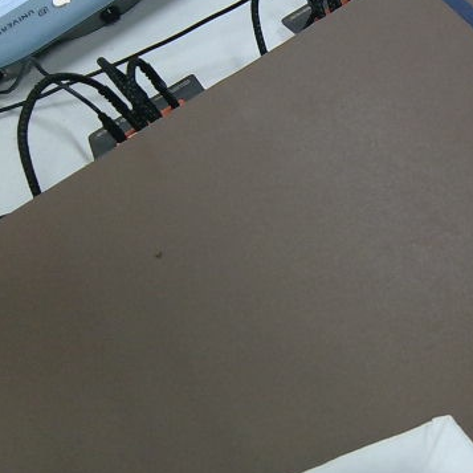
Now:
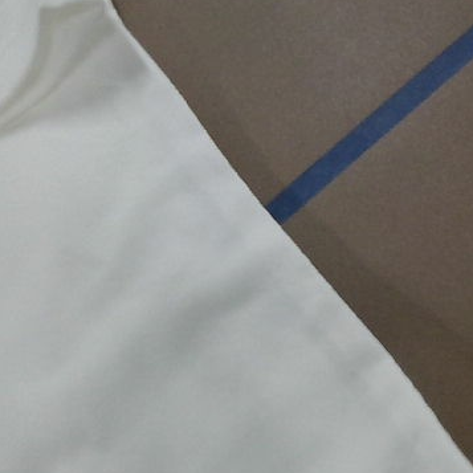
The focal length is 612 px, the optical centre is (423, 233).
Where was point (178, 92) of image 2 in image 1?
out of view
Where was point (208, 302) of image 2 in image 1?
out of view
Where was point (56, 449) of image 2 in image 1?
out of view
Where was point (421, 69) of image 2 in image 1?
out of view
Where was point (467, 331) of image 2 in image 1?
out of view
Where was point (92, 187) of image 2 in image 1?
out of view
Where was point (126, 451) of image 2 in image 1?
out of view
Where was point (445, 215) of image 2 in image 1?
out of view
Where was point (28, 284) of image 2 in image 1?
out of view
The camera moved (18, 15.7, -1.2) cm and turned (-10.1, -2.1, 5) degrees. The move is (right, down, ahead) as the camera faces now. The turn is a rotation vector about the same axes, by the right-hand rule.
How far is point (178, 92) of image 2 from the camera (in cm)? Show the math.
Same point in image 1: out of view, so can't triangulate
Depth ≈ 24.2 cm
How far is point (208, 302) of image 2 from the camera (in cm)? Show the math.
Same point in image 1: out of view, so can't triangulate
Depth ≈ 20.8 cm
